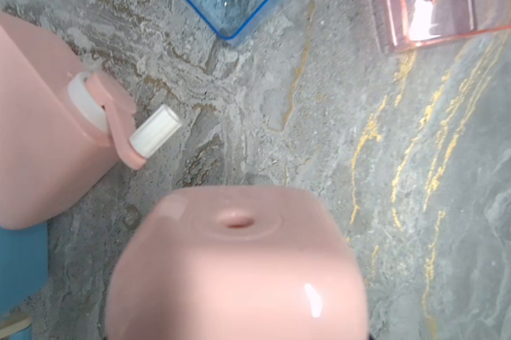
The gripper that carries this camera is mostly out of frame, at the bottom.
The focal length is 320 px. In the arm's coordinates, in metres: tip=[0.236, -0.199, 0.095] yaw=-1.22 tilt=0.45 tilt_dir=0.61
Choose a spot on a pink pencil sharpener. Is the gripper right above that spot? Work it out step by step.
Pink pencil sharpener: at (236, 313)
Going straight down, the gripper lands at: (241, 330)
Gap right in the picture ≈ 0.004 m
Gap up in the picture ≈ 0.022 m
Picture right, in the arm's axes = (cos(yaw), sin(yaw)) = (cos(-1.22), sin(-1.22)) = (0.344, -0.939)
Picture up, in the arm's axes = (-sin(yaw), cos(yaw)) = (0.939, 0.344)
Move = gap right · picture right + gap up · picture up = 0.004 · (0.344, -0.939) + 0.022 · (0.939, 0.344) = (0.022, 0.004) m
Goal = tip + move = (0.236, -0.199) + (0.022, 0.004) = (0.258, -0.195) m
Distance to move = √(0.022² + 0.004²) = 0.022 m
Lined up (within 0.02 m)? 0.022 ≥ 0.02, so no
